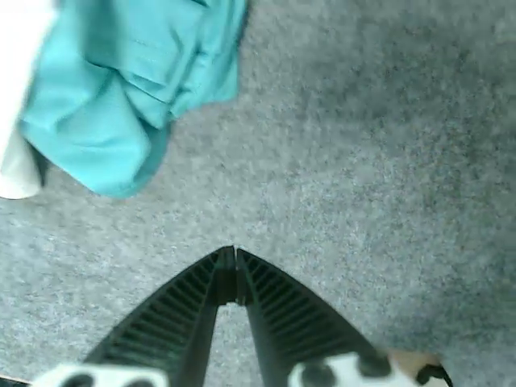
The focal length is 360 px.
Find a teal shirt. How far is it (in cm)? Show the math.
Location: (121, 89)
Endpoints: (27, 98), (230, 98)
Size in the image = 230 − 27 = 203 px
Physical size ≈ 10.4 cm
Depth = focal length × physical size ÷ size in the image = 360 × 10.4 ÷ 203 = 18.4 cm
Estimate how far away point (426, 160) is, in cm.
21.8
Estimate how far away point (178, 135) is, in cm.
22.3
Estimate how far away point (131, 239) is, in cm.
24.3
